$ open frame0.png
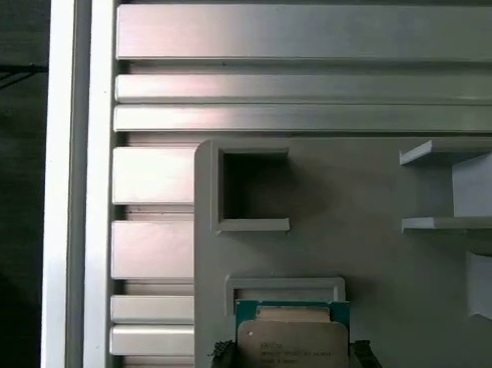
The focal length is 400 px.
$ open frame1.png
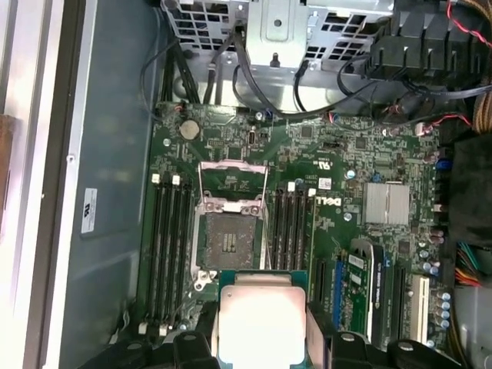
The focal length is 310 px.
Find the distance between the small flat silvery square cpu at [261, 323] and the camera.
14.6 cm.
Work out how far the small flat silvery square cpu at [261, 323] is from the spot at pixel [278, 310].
1.0 cm.
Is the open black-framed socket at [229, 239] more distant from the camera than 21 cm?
Yes.
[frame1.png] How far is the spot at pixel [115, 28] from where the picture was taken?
21.7 cm.
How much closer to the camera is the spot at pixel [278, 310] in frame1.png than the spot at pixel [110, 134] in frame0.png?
7.4 cm.
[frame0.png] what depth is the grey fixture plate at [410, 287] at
19.8 cm.
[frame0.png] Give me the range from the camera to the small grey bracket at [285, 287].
18.9 cm.
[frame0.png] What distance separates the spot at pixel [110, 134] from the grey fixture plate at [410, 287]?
17.8 cm.
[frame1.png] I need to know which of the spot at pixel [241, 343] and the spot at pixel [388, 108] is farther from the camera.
The spot at pixel [388, 108].
